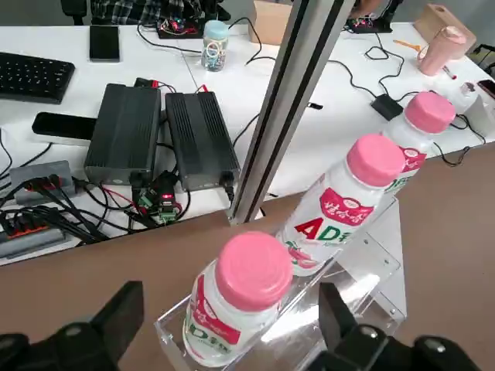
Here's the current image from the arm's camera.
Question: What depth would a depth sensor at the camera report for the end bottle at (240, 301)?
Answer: approximately 14.9 centimetres

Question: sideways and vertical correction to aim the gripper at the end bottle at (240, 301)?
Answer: 0.4 centimetres right, 0.4 centimetres down

